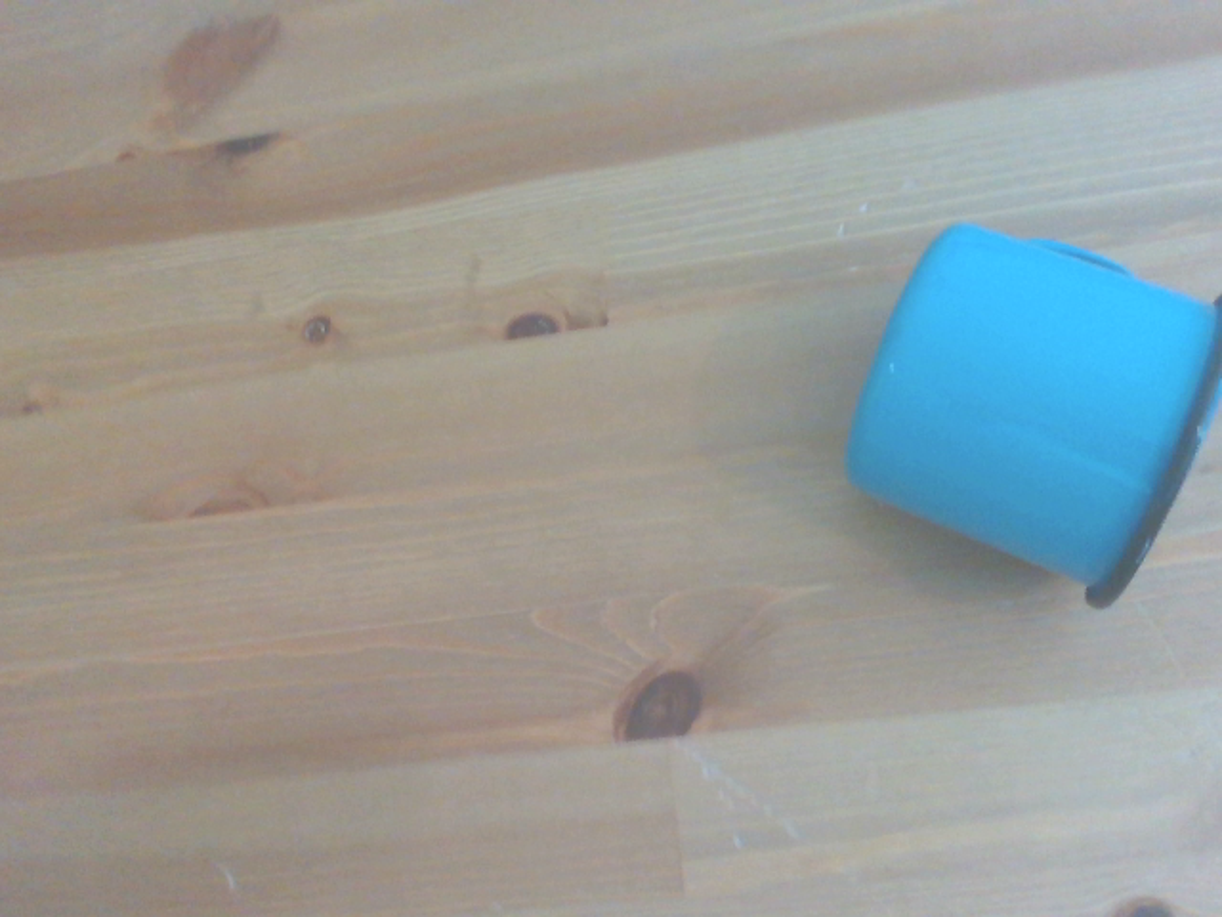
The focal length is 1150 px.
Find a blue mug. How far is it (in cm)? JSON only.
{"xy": [1037, 405], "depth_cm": 29.4}
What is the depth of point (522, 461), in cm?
40.0
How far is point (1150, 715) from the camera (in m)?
0.353
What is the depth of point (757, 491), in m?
0.384
